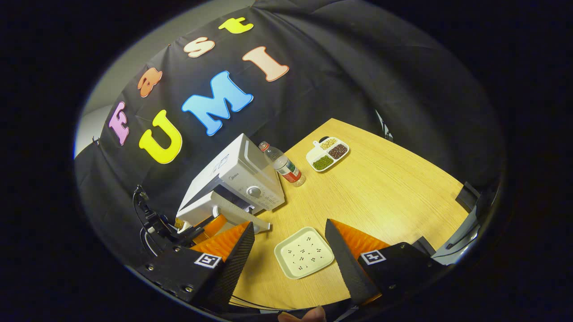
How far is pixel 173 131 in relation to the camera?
1.941 feet

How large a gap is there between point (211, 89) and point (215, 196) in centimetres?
64.9

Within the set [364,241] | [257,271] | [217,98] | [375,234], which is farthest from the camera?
[217,98]

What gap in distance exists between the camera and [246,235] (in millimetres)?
115

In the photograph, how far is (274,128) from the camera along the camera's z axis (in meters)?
0.746

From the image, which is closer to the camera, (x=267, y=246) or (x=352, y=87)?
(x=267, y=246)

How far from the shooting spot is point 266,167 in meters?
0.525

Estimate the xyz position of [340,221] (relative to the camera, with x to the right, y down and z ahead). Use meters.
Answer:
(0.133, 0.159, 0.315)

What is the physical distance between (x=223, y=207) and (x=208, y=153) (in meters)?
0.534

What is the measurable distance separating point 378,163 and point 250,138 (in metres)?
0.624

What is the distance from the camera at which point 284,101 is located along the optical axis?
2.264 ft

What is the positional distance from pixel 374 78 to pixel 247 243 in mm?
827

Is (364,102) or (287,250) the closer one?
(287,250)

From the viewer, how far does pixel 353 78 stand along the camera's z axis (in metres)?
0.560

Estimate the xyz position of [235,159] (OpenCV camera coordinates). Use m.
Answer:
(-0.144, -0.017, 0.372)

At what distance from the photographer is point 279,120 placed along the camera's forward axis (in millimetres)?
731

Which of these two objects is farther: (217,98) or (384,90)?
(217,98)

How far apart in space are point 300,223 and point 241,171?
23.8 cm

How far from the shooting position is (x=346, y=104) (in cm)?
74.4

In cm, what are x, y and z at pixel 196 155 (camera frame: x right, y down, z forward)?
(-52.0, -6.2, 69.5)

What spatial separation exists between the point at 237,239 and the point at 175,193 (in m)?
0.980

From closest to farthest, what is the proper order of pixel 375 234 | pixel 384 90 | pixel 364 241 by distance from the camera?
pixel 364 241
pixel 375 234
pixel 384 90

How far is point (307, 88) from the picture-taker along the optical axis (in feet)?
2.231
